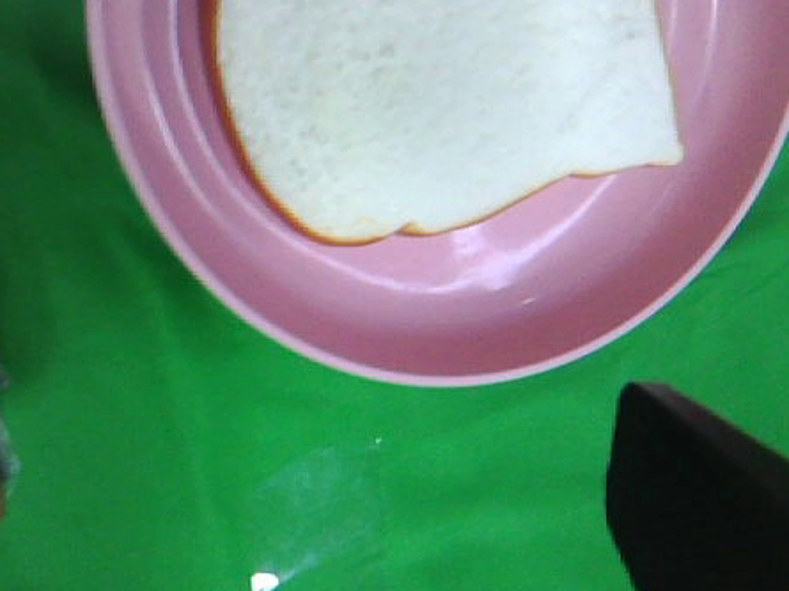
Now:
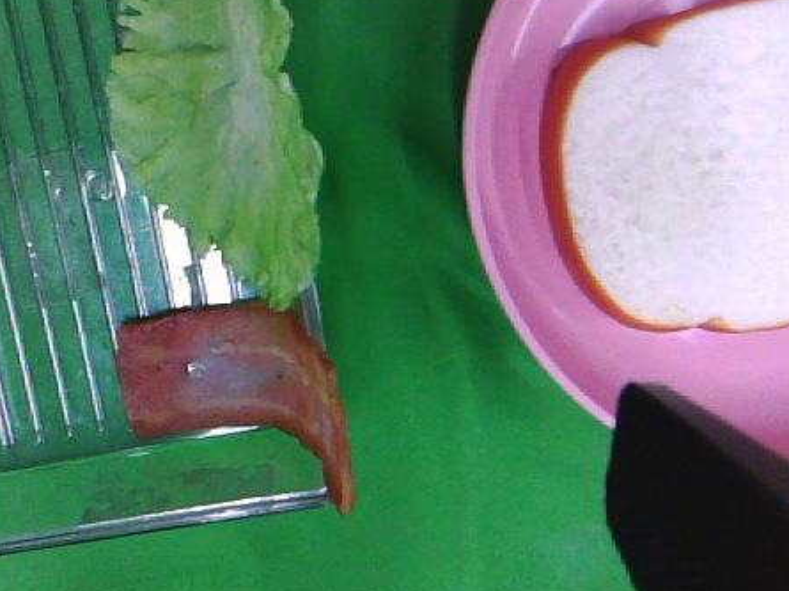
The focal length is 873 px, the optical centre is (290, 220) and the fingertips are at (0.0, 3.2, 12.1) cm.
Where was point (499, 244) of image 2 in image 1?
[167, 176]
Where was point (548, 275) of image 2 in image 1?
[231, 204]
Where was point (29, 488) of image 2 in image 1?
out of view
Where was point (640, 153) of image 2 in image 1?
[305, 56]
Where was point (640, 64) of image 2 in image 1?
out of view
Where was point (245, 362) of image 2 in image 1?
out of view
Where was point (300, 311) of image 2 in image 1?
out of view
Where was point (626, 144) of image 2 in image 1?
[289, 47]
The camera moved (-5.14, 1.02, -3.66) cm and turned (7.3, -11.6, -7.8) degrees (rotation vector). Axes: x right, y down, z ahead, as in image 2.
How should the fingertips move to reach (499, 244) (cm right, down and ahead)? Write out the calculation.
Same point in image 1: (167, 176)
Lens distortion: small
Corrected for the turn = (167, 176) rotated by (-7.3, 11.6, 7.8) degrees = (344, 283)
Parallax in x = 344 - 499 = -155 px
Pixels from centre = 344 - 290 = 54 px
Depth = (focal length · move right - pixels from centre · move ahead) / parallax = (873 · (-5.14) - 54 · (-3.66)) / (-155) = (-4487.22 - (-197.64)) / (-155) = -4289.58 / (-155) = 27.7 cm
Right of the camera = (x - centre x) · depth / focal length = (499 - 290) · 27.7 / 873 = 6.6 cm
Down from the camera = (y - centre y) · depth / focal length = (244 - 220) · 27.7 / 873 = 0.8 cm
From the fingertips = (right, down, depth) - fingertips = (6.6, 0.8, 27.7) - (0.0, 3.2, 12.1) = (6.6, -2.4, 15.6) cm
Would closing now pinch that exact spot? no
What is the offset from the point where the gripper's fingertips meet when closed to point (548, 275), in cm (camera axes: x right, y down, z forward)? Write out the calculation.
Same point in image 1: (231, 204)
Lens distortion: small
Corrected for the turn = (231, 204) rotated by (-7.3, 11.6, 7.8) degrees = (403, 320)
Parallax in x = 403 - 548 = -145 px
Pixels from centre = 403 - 290 = 113 px
Depth = (focal length · move right - pixels from centre · move ahead) / parallax = (873 · (-5.14) - 113 · (-3.66)) / (-145) = (-4487.22 - (-413.58)) / (-145) = -4073.64 / (-145) = 28.1 cm
Right of the camera = (x - centre x) · depth / focal length = (548 - 290) · 28.1 / 873 = 8.3 cm
Down from the camera = (y - centre y) · depth / focal length = (275 - 220) · 28.1 / 873 = 1.8 cm
From the fingertips = (right, down, depth) - fingertips = (8.3, 1.8, 28.1) - (0.0, 3.2, 12.1) = (8.3, -1.4, 16.0) cm
Would closing now pinch that exact spot? no
